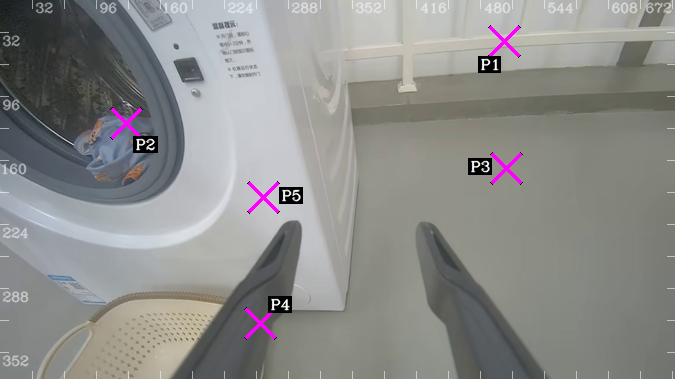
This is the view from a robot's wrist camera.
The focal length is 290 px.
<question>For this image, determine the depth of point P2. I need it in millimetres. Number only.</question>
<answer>421</answer>
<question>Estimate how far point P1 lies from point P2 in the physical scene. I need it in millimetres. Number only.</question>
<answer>1175</answer>
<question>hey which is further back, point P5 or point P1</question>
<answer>point P1</answer>
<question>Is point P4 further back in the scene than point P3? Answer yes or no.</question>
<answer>No.</answer>
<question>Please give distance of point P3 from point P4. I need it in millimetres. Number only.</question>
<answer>924</answer>
